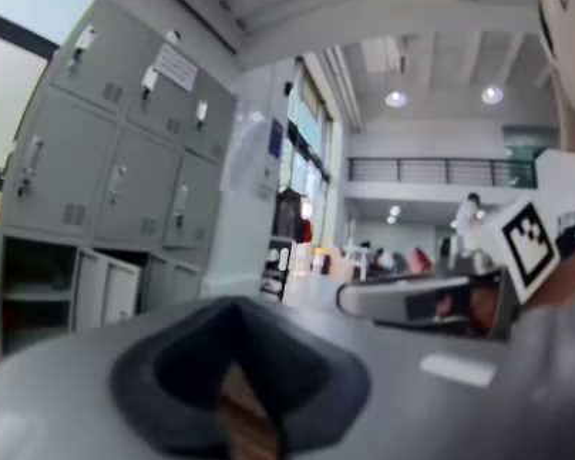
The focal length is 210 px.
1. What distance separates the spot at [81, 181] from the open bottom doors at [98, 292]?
about 0.37 meters
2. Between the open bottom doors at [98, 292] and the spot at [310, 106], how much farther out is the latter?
about 4.11 meters
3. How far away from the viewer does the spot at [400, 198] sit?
about 6.00 meters
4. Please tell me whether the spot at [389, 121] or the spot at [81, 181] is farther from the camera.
the spot at [389, 121]
